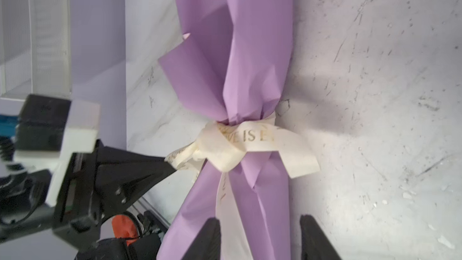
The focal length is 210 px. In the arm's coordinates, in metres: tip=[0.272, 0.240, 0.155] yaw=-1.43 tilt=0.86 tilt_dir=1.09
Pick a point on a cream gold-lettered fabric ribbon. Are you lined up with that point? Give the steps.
Cream gold-lettered fabric ribbon: pixel (222, 144)
Going straight down, the gripper lands at: (358, 162)
Gap right in the picture ≈ -0.087 m
Gap up in the picture ≈ 0.017 m
Picture right, in the arm's axes = (cos(yaw), sin(yaw)) = (cos(-1.43), sin(-1.43)) = (0.140, -0.990)
Picture up, in the arm's axes = (-sin(yaw), cos(yaw)) = (0.990, 0.140)
Move = gap right × picture right + gap up × picture up = -0.087 × (0.140, -0.990) + 0.017 × (0.990, 0.140) = (0.005, 0.089) m
New position = tip + move = (0.272, 0.240) + (0.005, 0.089) = (0.277, 0.329) m
Length of the move = √(0.005² + 0.089²) = 0.089 m
Lined up (within 0.02 m)? 0.089 ≥ 0.02, so no
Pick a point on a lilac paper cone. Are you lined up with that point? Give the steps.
Lilac paper cone: pixel (239, 15)
Going straight down, the gripper lands at: (358, 162)
Gap right in the picture ≈ -0.053 m
Gap up in the picture ≈ 0.114 m
Picture right, in the arm's axes = (cos(yaw), sin(yaw)) = (cos(-1.43), sin(-1.43)) = (0.140, -0.990)
Picture up, in the arm's axes = (-sin(yaw), cos(yaw)) = (0.990, 0.140)
Move = gap right × picture right + gap up × picture up = -0.053 × (0.140, -0.990) + 0.114 × (0.990, 0.140) = (0.105, 0.068) m
New position = tip + move = (0.272, 0.240) + (0.105, 0.068) = (0.377, 0.308) m
Length of the move = √(0.105² + 0.068²) = 0.125 m
Lined up (within 0.02 m)? 0.125 ≥ 0.02, so no
